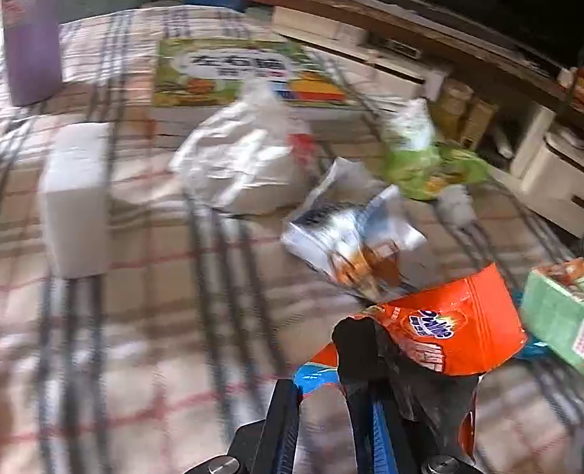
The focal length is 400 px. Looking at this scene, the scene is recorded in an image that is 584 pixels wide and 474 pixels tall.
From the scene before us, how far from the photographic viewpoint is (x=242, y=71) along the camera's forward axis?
12.79 inches

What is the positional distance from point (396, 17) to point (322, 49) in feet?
0.821

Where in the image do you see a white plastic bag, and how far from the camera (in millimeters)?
[250,159], 201 millimeters

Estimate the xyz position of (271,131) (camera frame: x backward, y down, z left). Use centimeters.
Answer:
(-19.5, -5.3, 1.1)

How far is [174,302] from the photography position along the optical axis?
7.00 inches

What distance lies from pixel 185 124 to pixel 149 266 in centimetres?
12.0

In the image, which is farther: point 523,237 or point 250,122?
point 523,237

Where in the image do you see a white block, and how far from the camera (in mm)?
[77, 198], 149 mm

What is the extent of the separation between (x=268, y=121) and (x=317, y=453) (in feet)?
0.509

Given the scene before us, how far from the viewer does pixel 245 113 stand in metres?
0.198

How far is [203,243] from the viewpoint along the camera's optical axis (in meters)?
0.207

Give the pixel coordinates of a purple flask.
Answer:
(29, 2)

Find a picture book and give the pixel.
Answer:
(244, 72)

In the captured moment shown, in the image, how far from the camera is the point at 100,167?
16.3 centimetres

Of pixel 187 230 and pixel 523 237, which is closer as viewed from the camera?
pixel 187 230

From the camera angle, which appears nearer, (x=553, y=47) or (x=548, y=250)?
(x=548, y=250)

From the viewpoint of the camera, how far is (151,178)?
0.243 meters

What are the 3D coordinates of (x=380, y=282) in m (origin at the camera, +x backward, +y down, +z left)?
(-0.179, 0.021, -0.040)

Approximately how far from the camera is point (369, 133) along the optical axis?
0.325m

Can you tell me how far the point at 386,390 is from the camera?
0.313ft

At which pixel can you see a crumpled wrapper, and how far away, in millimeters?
[353, 236], 181 millimeters

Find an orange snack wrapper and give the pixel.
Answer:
(446, 329)

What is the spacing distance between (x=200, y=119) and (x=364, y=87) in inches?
8.45
